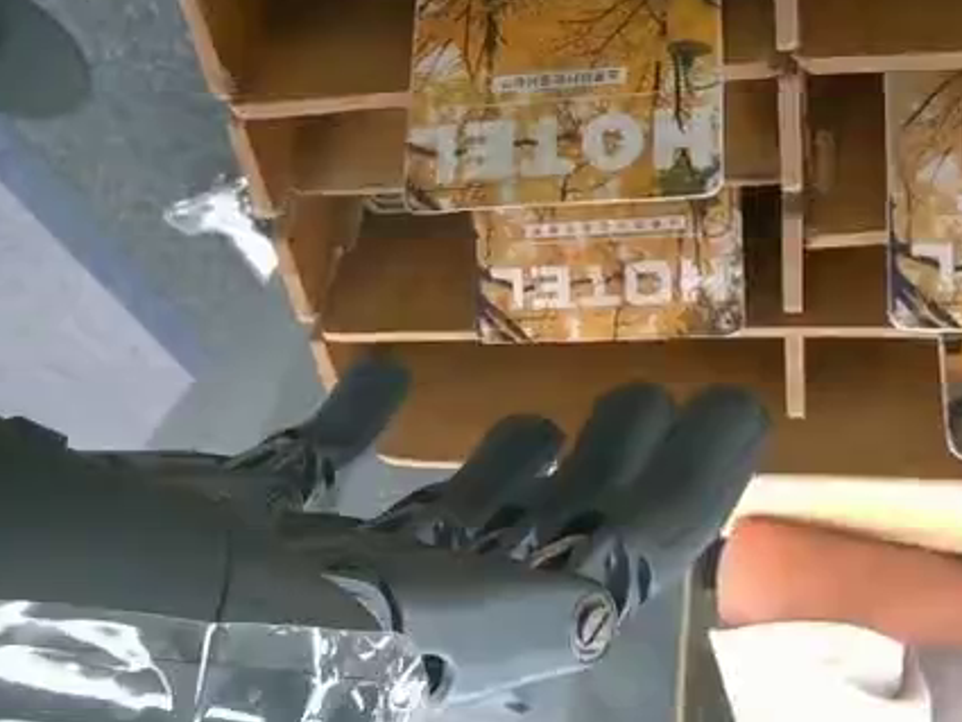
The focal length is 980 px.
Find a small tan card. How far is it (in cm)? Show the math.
Pixel: (614, 270)
Edges: (480, 275), (740, 262)
Size in pixels = √((740 - 480)² + (275 - 262)²) = 260 px
Real size ≈ 5.1 cm
Depth = focal length · real size / size in pixels = 980 · 5.1 / 260 = 19.2 cm
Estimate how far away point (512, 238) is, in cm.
19.5
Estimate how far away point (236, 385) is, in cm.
146.5
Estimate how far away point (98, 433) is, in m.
2.566
